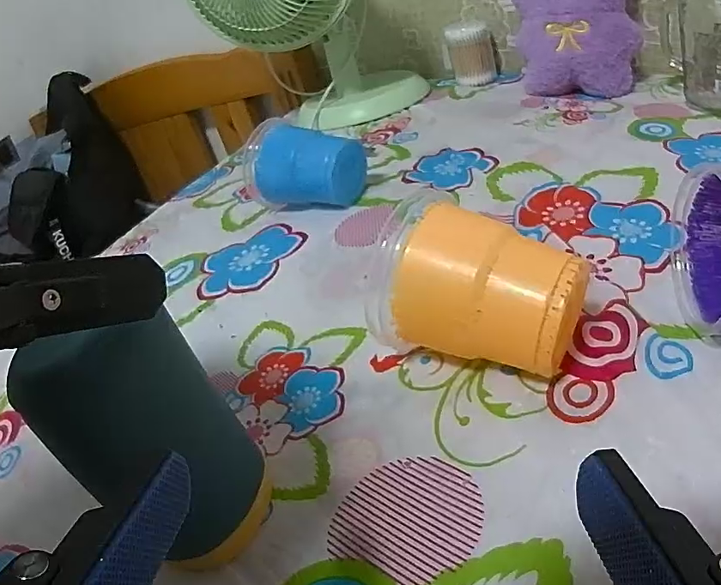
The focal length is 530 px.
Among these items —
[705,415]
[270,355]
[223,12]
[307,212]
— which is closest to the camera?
[705,415]

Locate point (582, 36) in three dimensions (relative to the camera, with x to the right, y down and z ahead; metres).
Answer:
(0.219, -0.259, 0.451)

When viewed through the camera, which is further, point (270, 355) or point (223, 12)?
point (223, 12)

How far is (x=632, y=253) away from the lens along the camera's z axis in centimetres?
27.0

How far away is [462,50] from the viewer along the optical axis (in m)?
0.590

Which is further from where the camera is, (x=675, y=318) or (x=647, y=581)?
(x=675, y=318)

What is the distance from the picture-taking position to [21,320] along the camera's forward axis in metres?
0.104

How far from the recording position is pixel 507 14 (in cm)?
57.3

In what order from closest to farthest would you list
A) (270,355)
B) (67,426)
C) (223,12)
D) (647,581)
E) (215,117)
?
1. (647,581)
2. (67,426)
3. (270,355)
4. (223,12)
5. (215,117)

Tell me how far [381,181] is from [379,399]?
0.242 meters

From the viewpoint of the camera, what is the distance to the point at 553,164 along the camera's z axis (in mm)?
383

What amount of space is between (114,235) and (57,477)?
0.876 metres

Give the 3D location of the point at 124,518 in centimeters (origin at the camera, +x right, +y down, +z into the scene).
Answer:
(-4.4, 4.1, 8.4)

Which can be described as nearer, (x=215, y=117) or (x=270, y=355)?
(x=270, y=355)

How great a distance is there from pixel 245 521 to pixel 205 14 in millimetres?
565

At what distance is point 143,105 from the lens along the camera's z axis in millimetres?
957

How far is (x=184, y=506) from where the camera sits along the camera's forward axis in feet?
0.357

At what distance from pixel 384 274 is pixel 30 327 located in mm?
233

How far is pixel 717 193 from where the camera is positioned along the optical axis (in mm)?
208

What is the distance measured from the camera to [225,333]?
0.321m

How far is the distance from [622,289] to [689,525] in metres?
0.197

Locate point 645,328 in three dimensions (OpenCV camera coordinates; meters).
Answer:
(0.134, 0.016, 0.223)

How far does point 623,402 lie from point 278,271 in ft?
0.794
